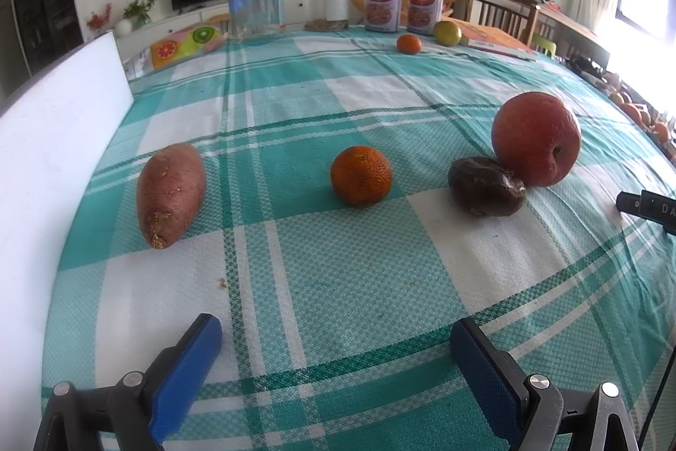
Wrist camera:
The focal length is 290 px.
Prompt: In pixel coordinates, is x of the tangerine @ 360,171 minus x of the apple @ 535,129 negative or positive?
Response: negative

Prompt: If the camera had to face the apple squarely, which way would it rotate, right or left?
Response: right

Prompt: Starting at the dark wrinkled fruit @ 485,188 in the picture, which horizontal direction leads away from the tangerine @ 360,171, left or right?
Response: right

Prompt: For a loop over y counting up from 0 in top-left-origin pixel coordinates, which is reached first, the yellow fruit @ 446,29 or the apple?
Response: the yellow fruit

Prompt: With focus locked on the apple, does the yellow fruit @ 446,29 sit in front of the focus or behind the focus?
Response: behind the focus

Prompt: Which half of the frame is the better place to drop a tool that must not touch the yellow fruit @ 446,29, left or right?
Response: left

